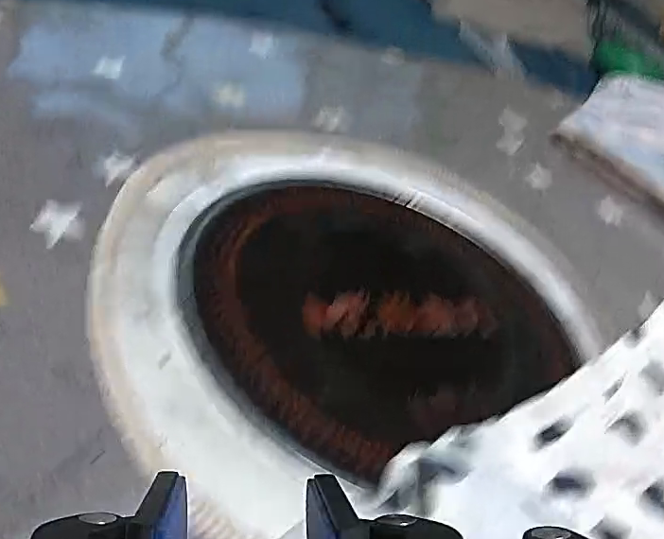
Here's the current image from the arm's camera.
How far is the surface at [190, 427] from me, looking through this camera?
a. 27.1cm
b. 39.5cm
a.
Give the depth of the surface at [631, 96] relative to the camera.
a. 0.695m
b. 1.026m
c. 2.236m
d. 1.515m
a.
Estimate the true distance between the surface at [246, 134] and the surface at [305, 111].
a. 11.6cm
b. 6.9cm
b.
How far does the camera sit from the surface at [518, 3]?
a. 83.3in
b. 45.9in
a.
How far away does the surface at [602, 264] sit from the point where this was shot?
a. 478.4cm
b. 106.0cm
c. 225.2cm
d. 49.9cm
d.
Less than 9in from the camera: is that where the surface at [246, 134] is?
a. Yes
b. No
b.
